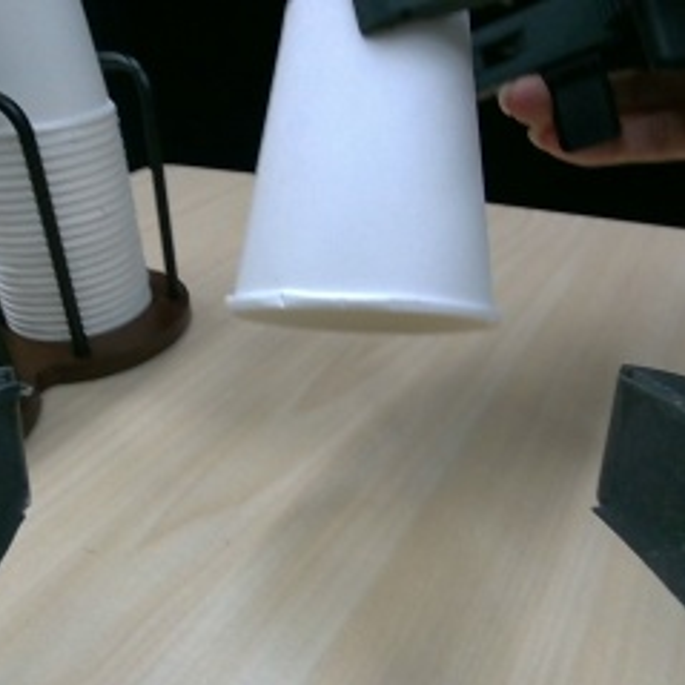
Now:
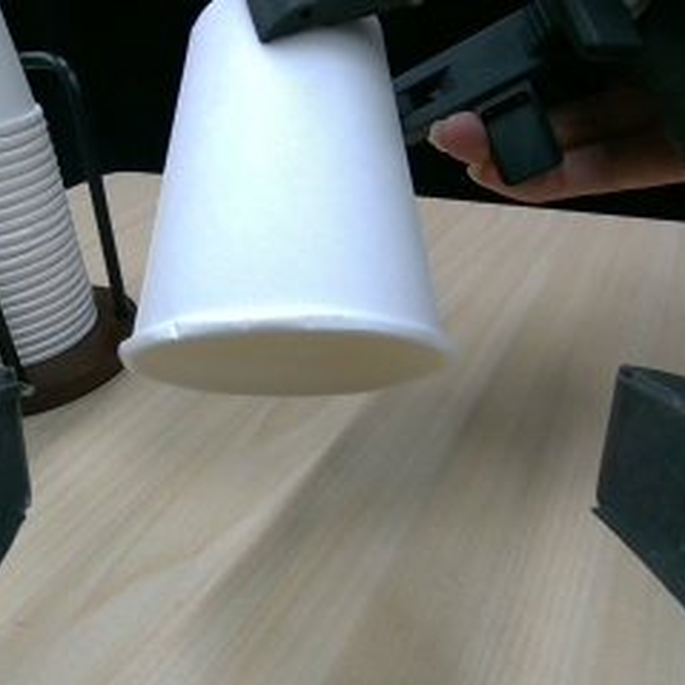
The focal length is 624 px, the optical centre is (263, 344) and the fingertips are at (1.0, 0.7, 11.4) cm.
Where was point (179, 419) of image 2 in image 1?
[226, 390]
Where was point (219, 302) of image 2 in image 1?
[316, 279]
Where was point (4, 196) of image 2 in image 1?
[79, 181]
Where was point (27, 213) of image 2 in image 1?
[98, 198]
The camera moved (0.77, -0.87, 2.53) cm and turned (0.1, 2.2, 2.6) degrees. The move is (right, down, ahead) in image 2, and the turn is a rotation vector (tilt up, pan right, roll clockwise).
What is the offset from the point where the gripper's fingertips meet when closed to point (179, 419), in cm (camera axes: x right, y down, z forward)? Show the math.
Match in image 1: (226, 390)
Lens distortion: small
With the camera's turn undone = (226, 390) rotated by (-0.1, -2.2, -2.6) degrees = (204, 393)
Shift in y = 393 - 419 = -26 px
Pixels from centre = 393 - 344 = 49 px
Depth = (focal length * move down - pixels from centre * move ahead) / shift = (624 * (-0.87) - 49 * 2.53) / (-26) = (-542.88 - 123.97) / (-26) = -666.85 / (-26) = 25.6 cm
Right of the camera = (x - centre x) * depth / focal length = (179 - 263) * 25.6 / 624 = -3.4 cm
Down from the camera = (y - centre y) * depth / focal length = (419 - 344) * 25.6 / 624 = 3.1 cm
Offset = (right, down, depth) - fingertips = (-3.4, 3.1, 25.6) - (1.0, 0.7, 11.4) = (-4.4, 2.4, 14.2) cm
Between the fingers? no
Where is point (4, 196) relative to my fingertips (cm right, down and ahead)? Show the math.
Match in image 1: (79, 181)
Lens distortion: small
With the camera's turn undone = (79, 181) rotated by (-0.1, -2.2, -2.6) degrees = (45, 189)
Shift in x = 45 - 4 = 41 px
Pixels from centre = 45 - 263 = -218 px
Depth = (focal length * move right - pixels from centre * move ahead) / shift = (624 * 0.77 - (-218) * 2.53) / 41 = (480.48 - (-551.54)) / 41 = 1032.02 / 41 = 25.2 cm
Right of the camera = (x - centre x) * depth / focal length = (4 - 263) * 25.2 / 624 = -10.5 cm
Down from the camera = (y - centre y) * depth / focal length = (196 - 344) * 25.2 / 624 = -6.0 cm
Offset = (right, down, depth) - fingertips = (-10.5, -6.0, 25.2) - (1.0, 0.7, 11.4) = (-11.5, -6.7, 13.8) cm
Between the fingers? no
